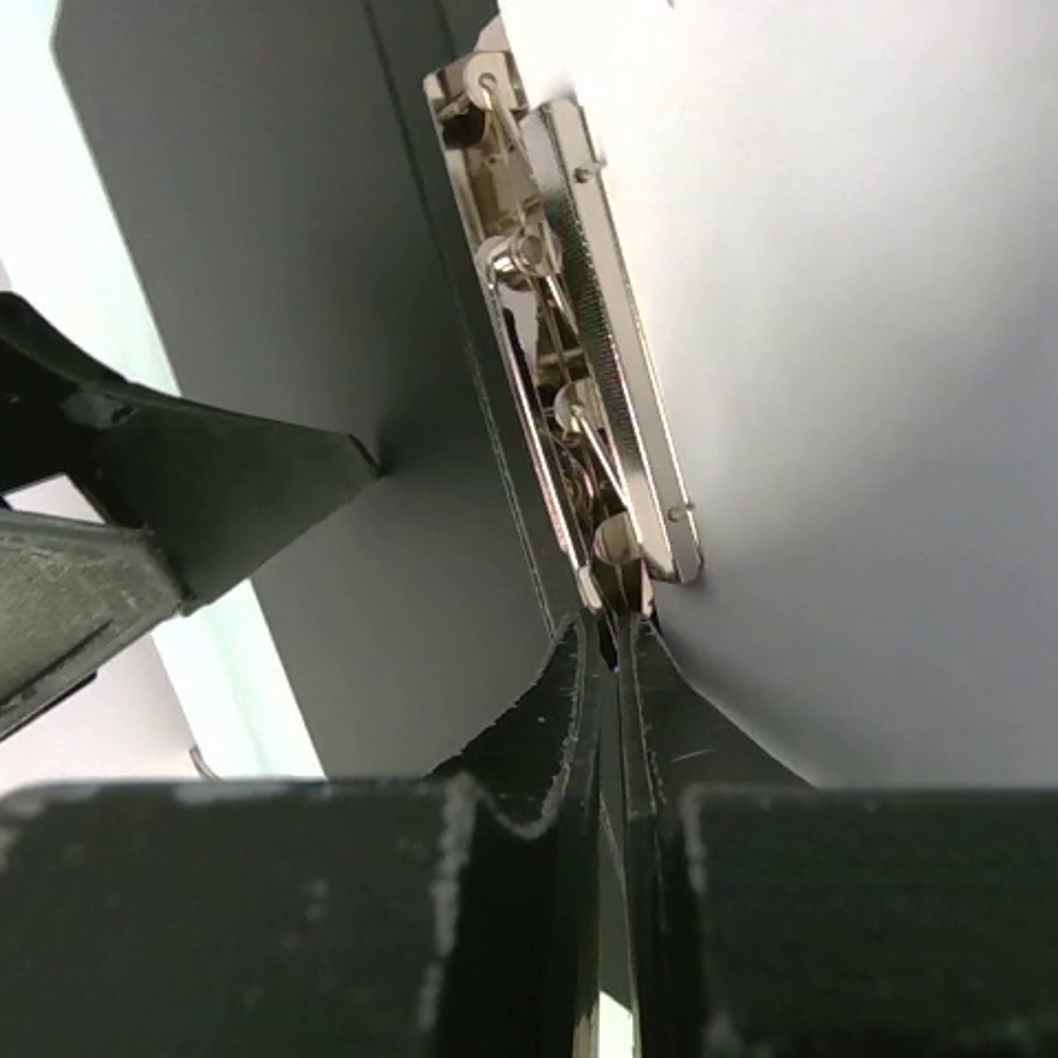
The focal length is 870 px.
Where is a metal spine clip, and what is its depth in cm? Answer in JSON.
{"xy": [521, 164], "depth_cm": 12.0}
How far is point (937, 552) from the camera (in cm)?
8.6
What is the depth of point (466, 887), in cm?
3.5
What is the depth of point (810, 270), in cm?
8.5
